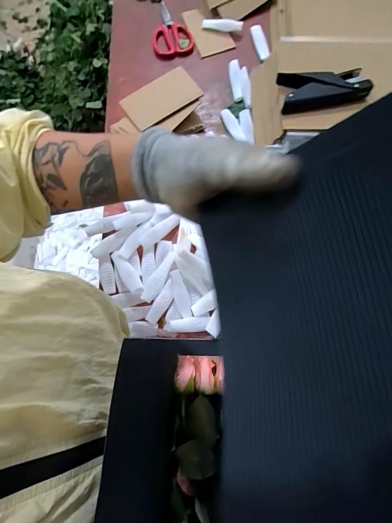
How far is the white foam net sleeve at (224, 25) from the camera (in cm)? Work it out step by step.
Edge pixels: (201, 24), (242, 27)
Actual size ≈ 9.0 cm
Size in the image = √((242 − 201)² + (27 − 24)²) = 41 px
Focal length ≈ 280 px
Distance from the camera = focal length × actual size / size in the image = 280 × 9.0 / 41 = 61.5 cm
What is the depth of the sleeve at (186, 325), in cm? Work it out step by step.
Edge pixels: (164, 325), (207, 324)
Actual size ≈ 6.7 cm
Size in the image = √((207 − 164)² + (325 − 324)²) = 43 px
Distance from the camera = focal length × actual size / size in the image = 280 × 6.7 / 43 = 43.6 cm
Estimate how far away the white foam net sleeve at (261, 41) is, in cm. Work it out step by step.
Edge pixels: (254, 25), (265, 59)
Actual size ≈ 7.7 cm
Size in the image = √((265 − 254)² + (59 − 25)²) = 36 px
Distance from the camera = focal length × actual size / size in the image = 280 × 7.7 / 36 = 59.9 cm
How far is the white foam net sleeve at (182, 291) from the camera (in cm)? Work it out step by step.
Edge pixels: (172, 271), (188, 317)
Actual size ≈ 7.8 cm
Size in the image = √((188 − 172)² + (317 − 271)²) = 49 px
Distance from the camera = focal length × actual size / size in the image = 280 × 7.8 / 49 = 44.6 cm
